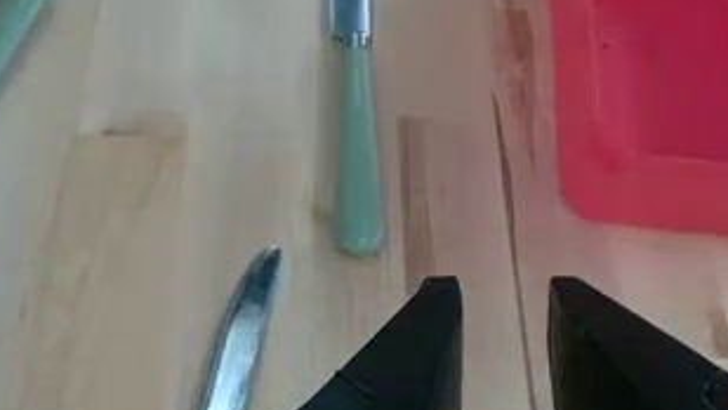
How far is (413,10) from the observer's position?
36.2cm

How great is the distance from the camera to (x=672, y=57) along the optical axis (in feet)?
1.18

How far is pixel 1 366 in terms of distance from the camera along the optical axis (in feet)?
0.91

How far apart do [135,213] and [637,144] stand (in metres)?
0.21

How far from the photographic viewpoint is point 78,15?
348 millimetres

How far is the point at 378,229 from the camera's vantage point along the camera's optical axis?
303mm

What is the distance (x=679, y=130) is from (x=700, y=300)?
0.08m

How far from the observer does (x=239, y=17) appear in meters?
0.35

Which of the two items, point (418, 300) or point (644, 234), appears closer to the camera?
point (418, 300)

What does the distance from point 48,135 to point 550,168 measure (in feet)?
0.68

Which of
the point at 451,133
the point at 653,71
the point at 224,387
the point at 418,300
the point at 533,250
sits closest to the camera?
the point at 418,300

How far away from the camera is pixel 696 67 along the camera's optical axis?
1.174ft

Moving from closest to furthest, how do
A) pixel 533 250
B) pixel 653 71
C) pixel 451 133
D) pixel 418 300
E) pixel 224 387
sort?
1. pixel 418 300
2. pixel 224 387
3. pixel 533 250
4. pixel 451 133
5. pixel 653 71

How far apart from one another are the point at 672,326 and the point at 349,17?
0.20 metres

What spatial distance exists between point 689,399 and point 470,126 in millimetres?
271

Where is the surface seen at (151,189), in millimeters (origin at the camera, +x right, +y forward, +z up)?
(-82, 311, 6)

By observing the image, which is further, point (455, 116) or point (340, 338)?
point (455, 116)

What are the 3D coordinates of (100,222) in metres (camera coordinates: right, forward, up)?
(-0.099, 0.304, -0.006)

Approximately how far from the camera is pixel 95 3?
0.35 meters

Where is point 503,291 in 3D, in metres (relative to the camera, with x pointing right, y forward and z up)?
(0.055, 0.300, -0.034)

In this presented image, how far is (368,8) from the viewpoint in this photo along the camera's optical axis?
0.36 meters

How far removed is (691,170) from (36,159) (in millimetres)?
251

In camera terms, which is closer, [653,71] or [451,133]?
[451,133]
